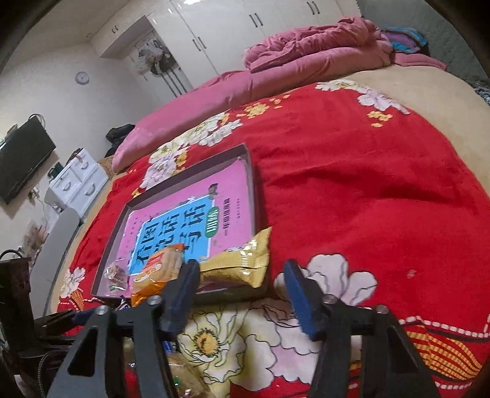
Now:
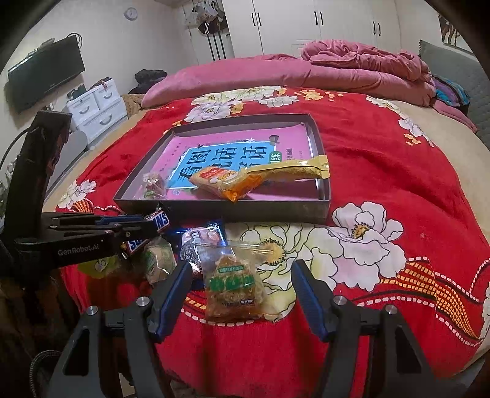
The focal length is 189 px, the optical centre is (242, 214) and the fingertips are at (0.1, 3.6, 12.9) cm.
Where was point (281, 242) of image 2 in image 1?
[215, 332]
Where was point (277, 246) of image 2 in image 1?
[212, 337]
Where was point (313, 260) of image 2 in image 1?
[247, 352]
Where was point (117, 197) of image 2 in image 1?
[93, 292]
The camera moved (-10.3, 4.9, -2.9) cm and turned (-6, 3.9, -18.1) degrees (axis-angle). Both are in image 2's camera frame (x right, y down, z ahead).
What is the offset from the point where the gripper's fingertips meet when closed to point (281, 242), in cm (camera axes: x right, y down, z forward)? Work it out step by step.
Same point in image 1: (215, 332)
Lens distortion: too large to triangulate
Estimated depth ≈ 18.4 cm
Right of the camera = (x - centre x) × depth / focal length = (281 - 242) × 18.4 / 189 = 3.8 cm
Down from the camera = (y - centre y) × depth / focal length = (242 - 214) × 18.4 / 189 = 2.7 cm
Offset = (right, down, depth) - fingertips = (3.8, 2.7, 18.4) - (0.1, 3.6, 12.9) = (3.7, -0.9, 5.5) cm
If I closed now, would that point be between the fingertips? no
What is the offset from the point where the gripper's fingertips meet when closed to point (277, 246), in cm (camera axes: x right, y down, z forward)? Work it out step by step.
Same point in image 1: (212, 337)
Lens distortion: too large to triangulate
Estimated depth ≈ 18.1 cm
Right of the camera = (x - centre x) × depth / focal length = (277 - 242) × 18.1 / 189 = 3.4 cm
Down from the camera = (y - centre y) × depth / focal length = (246 - 214) × 18.1 / 189 = 3.1 cm
Offset = (right, down, depth) - fingertips = (3.4, 3.1, 18.1) - (0.1, 3.6, 12.9) = (3.3, -0.5, 5.2) cm
If I closed now, would that point be between the fingertips? no
